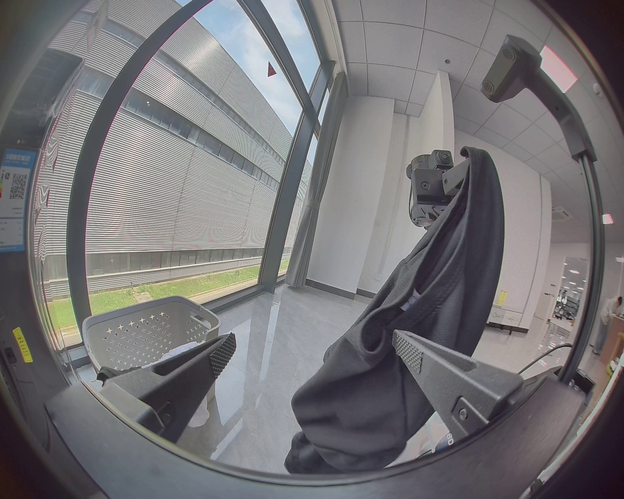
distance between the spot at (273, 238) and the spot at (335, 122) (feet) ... 5
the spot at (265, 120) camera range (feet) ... 3
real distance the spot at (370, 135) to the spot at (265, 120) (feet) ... 5
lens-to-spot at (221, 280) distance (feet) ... 3
